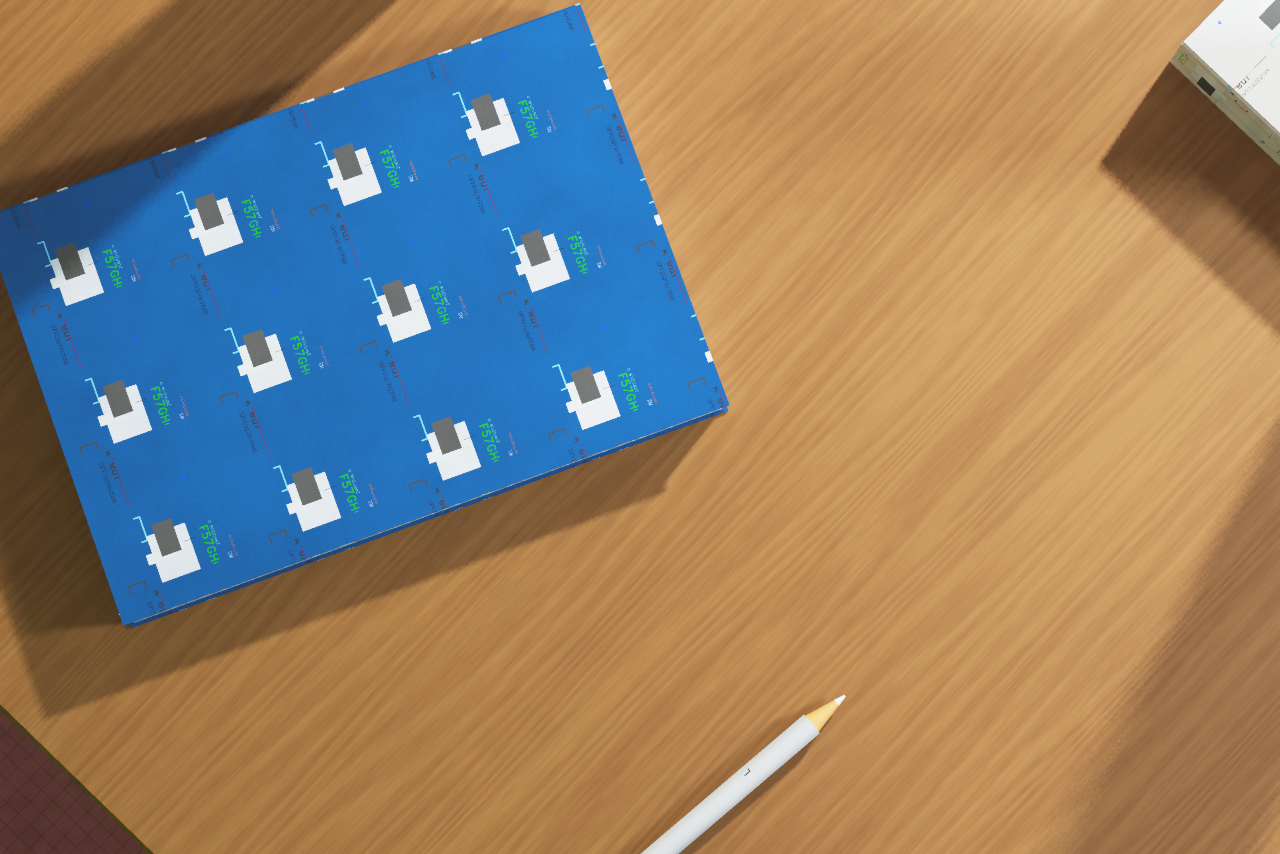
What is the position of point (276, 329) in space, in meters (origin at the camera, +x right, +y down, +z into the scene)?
(-0.137, -0.037, 1.179)

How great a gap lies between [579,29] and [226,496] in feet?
0.730

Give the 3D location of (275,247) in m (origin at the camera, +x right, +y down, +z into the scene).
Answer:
(-0.138, -0.068, 1.183)

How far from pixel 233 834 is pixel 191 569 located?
3.99 inches

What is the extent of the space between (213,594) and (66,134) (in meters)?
0.188

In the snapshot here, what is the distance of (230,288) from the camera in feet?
3.875

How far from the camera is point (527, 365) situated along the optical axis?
1177mm

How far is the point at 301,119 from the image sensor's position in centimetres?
118.9

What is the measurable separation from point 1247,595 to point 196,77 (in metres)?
0.450

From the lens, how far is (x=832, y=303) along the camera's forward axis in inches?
47.20

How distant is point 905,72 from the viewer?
3.968ft

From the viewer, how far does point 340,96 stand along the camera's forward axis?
1190mm

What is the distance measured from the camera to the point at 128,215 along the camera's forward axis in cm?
118.5

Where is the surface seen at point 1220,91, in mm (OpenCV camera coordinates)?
(221, -128, 1190)

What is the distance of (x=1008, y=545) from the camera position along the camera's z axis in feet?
3.897

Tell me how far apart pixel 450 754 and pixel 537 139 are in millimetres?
235

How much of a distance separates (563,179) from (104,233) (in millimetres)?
175

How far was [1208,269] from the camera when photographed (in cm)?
120.0
